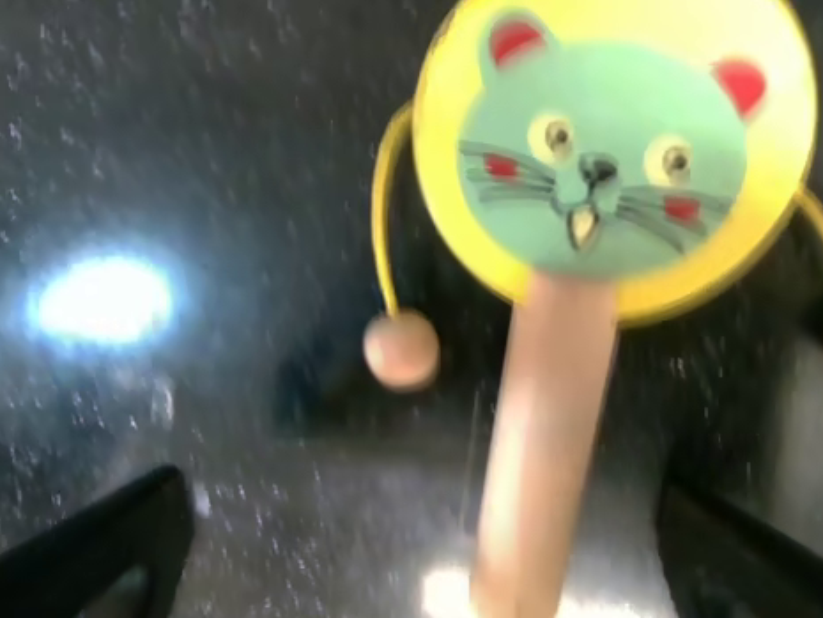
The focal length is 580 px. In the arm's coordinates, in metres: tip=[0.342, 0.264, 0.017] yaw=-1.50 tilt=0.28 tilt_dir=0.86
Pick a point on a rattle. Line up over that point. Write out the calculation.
Rattle: pixel (609, 114)
Going straight down, the gripper lands at: (438, 470)
Error right in the picture ≈ 0.022 m
Error up in the picture ≈ 0.060 m
Picture right, in the arm's axes = (cos(yaw), sin(yaw)) = (cos(-1.50), sin(-1.50)) = (0.071, -0.997)
Picture up, in the arm's axes = (-sin(yaw), cos(yaw)) = (0.997, 0.071)
Move = error right × picture right + error up × picture up = 0.022 × (0.071, -0.997) + 0.060 × (0.997, 0.071) = (0.061, -0.018) m
Target = tip + move = (0.342, 0.264) + (0.061, -0.018) = (0.403, 0.246) m
Length of the move = √(0.061² + (-0.018)²) = 0.064 m
Lined up to begin with (within 0.02 m)? 0.064 ≥ 0.02, so no
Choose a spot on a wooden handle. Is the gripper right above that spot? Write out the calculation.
Wooden handle: pixel (563, 326)
Going straight down, the gripper lands at: (438, 470)
Error right in the picture ≈ 0.019 m
Error up in the picture ≈ 0.034 m
Picture right, in the arm's axes = (cos(yaw), sin(yaw)) = (cos(-1.50), sin(-1.50)) = (0.071, -0.997)
Picture up, in the arm's axes = (-sin(yaw), cos(yaw)) = (0.997, 0.071)
Move = error right × picture right + error up × picture up = 0.019 × (0.071, -0.997) + 0.034 × (0.997, 0.071) = (0.035, -0.017) m
Target = tip + move = (0.342, 0.264) + (0.035, -0.017) = (0.377, 0.247) m
Length of the move = √(0.035² + (-0.017)²) = 0.039 m
Lined up (within 0.02 m)? 0.039 ≥ 0.02, so no
